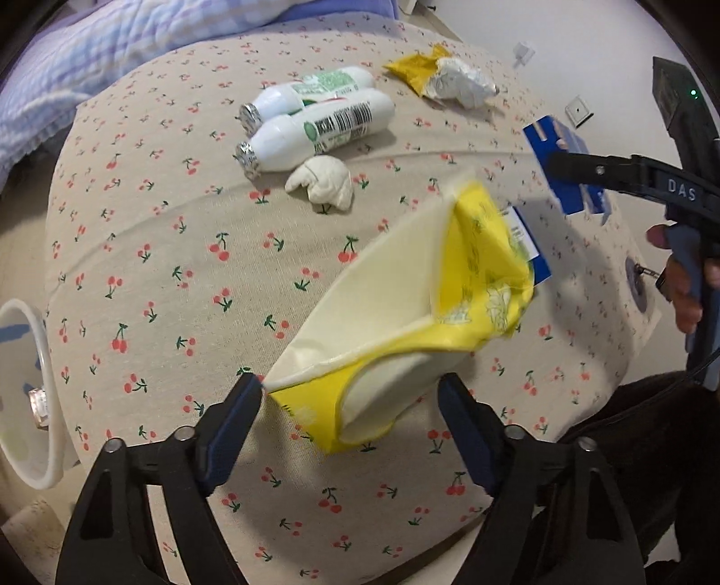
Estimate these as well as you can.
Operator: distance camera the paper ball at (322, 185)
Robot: around 14.9 centimeters
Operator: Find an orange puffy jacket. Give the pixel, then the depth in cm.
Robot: I can't answer that: there isn't an orange puffy jacket in the photo.
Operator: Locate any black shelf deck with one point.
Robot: I can't see the black shelf deck here.
